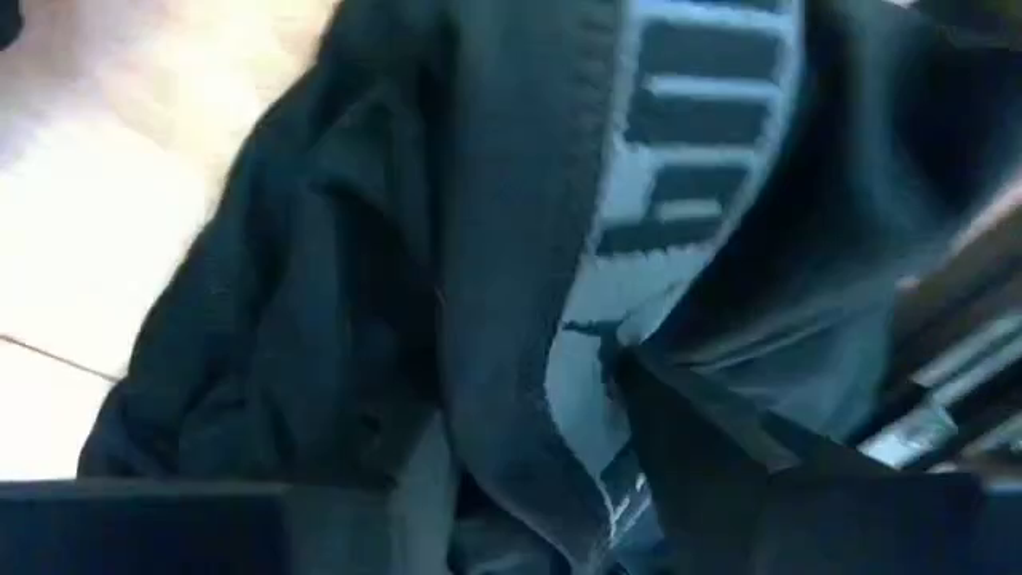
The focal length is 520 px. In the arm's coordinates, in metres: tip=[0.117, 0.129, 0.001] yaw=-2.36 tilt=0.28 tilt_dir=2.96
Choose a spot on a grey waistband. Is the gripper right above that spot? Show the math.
Grey waistband: at (583, 376)
Going straight down, the gripper lands at: (557, 376)
Offset right in the picture ≈ 0.001 m
Offset up in the picture ≈ 0.012 m
Picture right, in the arm's axes = (cos(yaw), sin(yaw)) = (cos(-2.36), sin(-2.36)) = (-0.710, -0.704)
Picture up, in the arm's axes = (-sin(yaw), cos(yaw)) = (0.704, -0.710)
Move = offset right × picture right + offset up × picture up = 0.001 × (-0.710, -0.704) + 0.012 × (0.704, -0.710) = (0.008, -0.009) m
New position = tip + move = (0.117, 0.129) + (0.008, -0.009) = (0.125, 0.120) m
Length of the move = √(0.008² + (-0.009)²) = 0.012 m
Lined up (within 0.02 m)? 0.012 < 0.02, so yes
